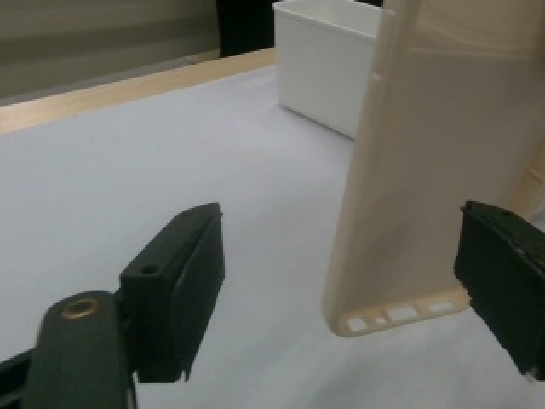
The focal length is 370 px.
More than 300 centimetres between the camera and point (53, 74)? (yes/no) No
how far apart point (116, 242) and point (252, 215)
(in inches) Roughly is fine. Approx. 3 inches
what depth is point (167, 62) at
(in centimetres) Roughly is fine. Approx. 162 centimetres
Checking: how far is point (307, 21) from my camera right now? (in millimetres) Approx. 300 millimetres
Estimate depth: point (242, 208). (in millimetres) Approx. 258 millimetres
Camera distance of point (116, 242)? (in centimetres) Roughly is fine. Approx. 23 centimetres
